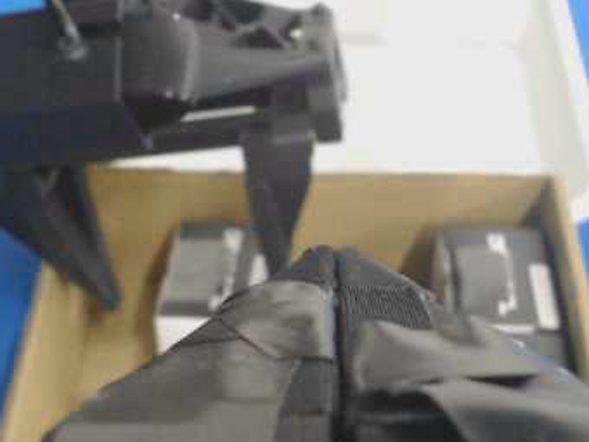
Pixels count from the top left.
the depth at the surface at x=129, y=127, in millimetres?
Depth: 342 mm.
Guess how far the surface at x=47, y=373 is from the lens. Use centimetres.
Roughly 39.9 cm.
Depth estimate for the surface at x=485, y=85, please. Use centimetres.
I'd estimate 59.5 cm.
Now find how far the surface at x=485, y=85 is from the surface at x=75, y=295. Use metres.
It comes to 0.264 m.
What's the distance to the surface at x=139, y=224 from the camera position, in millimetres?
The depth is 471 mm.
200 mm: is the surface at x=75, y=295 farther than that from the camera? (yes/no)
Yes
